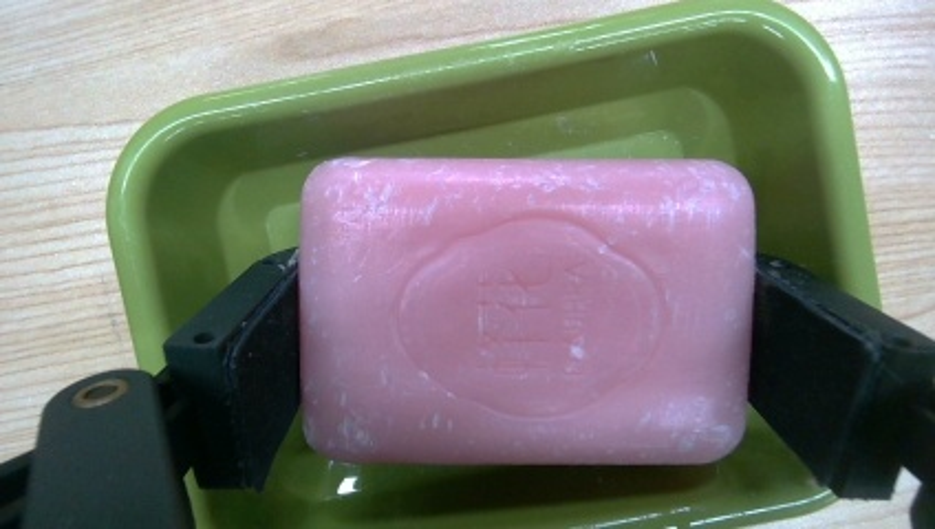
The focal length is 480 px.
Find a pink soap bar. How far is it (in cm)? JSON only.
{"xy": [528, 287], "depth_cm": 7.1}
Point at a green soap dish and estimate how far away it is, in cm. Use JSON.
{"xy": [695, 80], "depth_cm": 9.4}
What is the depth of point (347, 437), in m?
0.075
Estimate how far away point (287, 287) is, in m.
0.076
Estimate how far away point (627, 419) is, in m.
0.073
